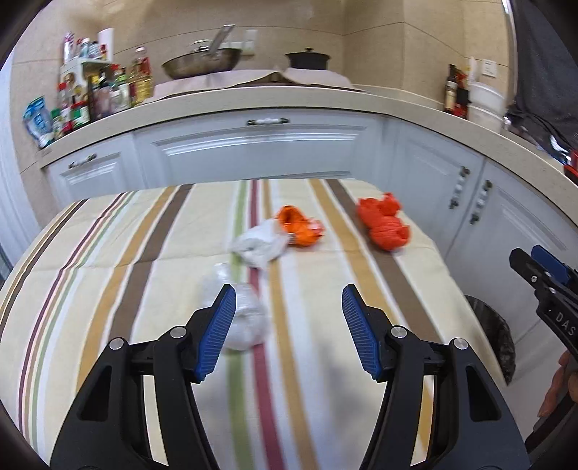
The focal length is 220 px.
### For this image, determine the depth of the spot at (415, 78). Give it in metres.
about 0.629 m

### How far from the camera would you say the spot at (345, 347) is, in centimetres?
about 16.1 cm

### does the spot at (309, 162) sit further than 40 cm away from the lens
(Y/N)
Y

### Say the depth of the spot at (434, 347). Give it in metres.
about 0.068 m

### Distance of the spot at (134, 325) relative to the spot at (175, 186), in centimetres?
about 31.1 cm

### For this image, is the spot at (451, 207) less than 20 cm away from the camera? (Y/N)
N

